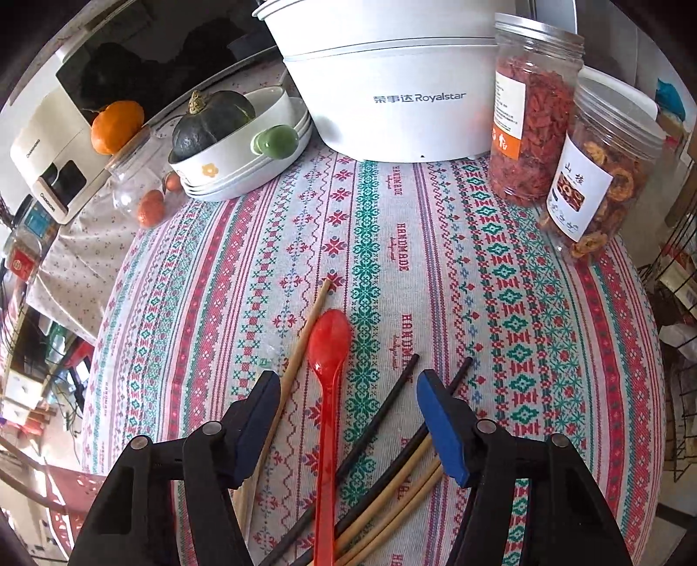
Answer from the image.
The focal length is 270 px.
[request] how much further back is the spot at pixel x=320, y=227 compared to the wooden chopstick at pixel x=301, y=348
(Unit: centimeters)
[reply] Roughly 4.0 centimetres farther from the camera.
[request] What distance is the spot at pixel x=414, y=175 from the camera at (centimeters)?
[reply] Roughly 20.5 centimetres from the viewpoint.
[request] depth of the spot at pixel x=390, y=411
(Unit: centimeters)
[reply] The spot at pixel x=390, y=411 sits about 13.6 centimetres away.
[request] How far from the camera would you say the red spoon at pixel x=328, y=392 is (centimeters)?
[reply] That's 14.3 centimetres.
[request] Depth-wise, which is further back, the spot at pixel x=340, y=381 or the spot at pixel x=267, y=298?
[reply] The spot at pixel x=267, y=298, I'd say.
